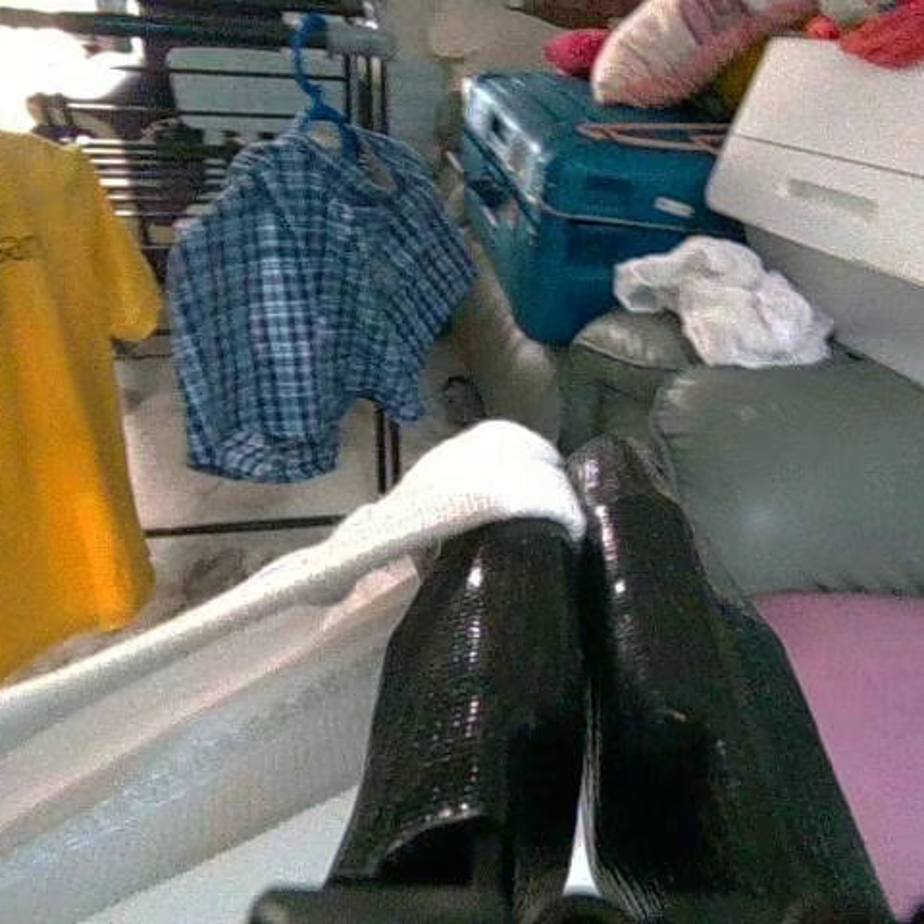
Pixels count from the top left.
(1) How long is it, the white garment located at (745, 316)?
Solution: 19.9 cm.
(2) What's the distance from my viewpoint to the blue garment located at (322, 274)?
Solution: 76.1 cm.
